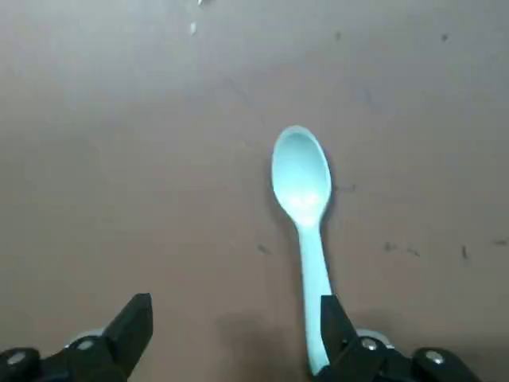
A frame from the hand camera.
Is the spoon at a distance of less than 0.06 m from the tips of the gripper fingers? (yes/no)
Answer:
no
